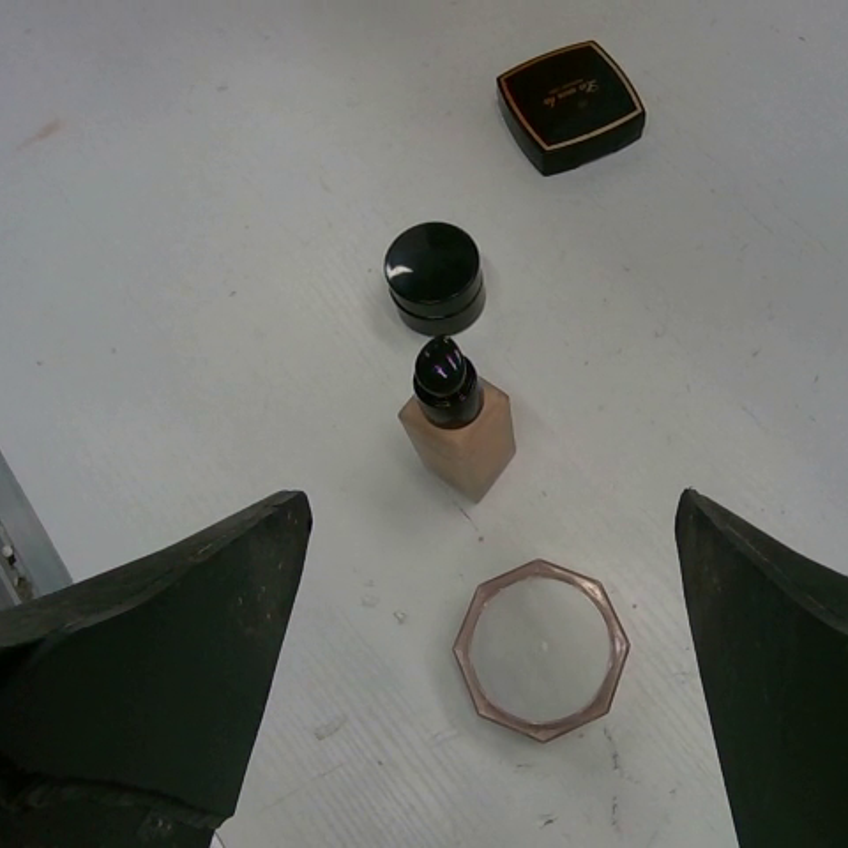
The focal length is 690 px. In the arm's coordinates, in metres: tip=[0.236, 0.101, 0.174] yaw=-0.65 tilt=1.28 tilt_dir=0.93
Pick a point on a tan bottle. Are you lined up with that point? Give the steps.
Tan bottle: pixel (454, 419)
Spot straight below the gripper: (510, 607)
Error right in the picture ≈ -0.020 m
Error up in the picture ≈ 0.058 m
Picture right, in the arm's axes = (cos(yaw), sin(yaw)) = (cos(-0.65), sin(-0.65)) = (0.796, -0.605)
Picture up, in the arm's axes = (-sin(yaw), cos(yaw)) = (0.605, 0.796)
Move = error right × picture right + error up × picture up = -0.020 × (0.796, -0.605) + 0.058 × (0.605, 0.796) = (0.019, 0.058) m
New position = tip + move = (0.236, 0.101) + (0.019, 0.058) = (0.255, 0.159) m
Distance to move = √(0.019² + 0.058²) = 0.061 m
Lined up (within 0.02 m)? 0.061 ≥ 0.02, so no
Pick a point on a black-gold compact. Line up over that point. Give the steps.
Black-gold compact: pixel (573, 106)
Spot straight below the gripper: (510, 607)
Error right in the picture ≈ 0.029 m
Error up in the picture ≈ 0.262 m
Picture right, in the arm's axes = (cos(yaw), sin(yaw)) = (cos(-0.65), sin(-0.65)) = (0.796, -0.605)
Picture up, in the arm's axes = (-sin(yaw), cos(yaw)) = (0.605, 0.796)
Move = error right × picture right + error up × picture up = 0.029 × (0.796, -0.605) + 0.262 × (0.605, 0.796) = (0.182, 0.191) m
New position = tip + move = (0.236, 0.101) + (0.182, 0.191) = (0.418, 0.292) m
Distance to move = √(0.182² + 0.191²) = 0.264 m
Lined up already (within 0.02 m)? 0.264 ≥ 0.02, so no
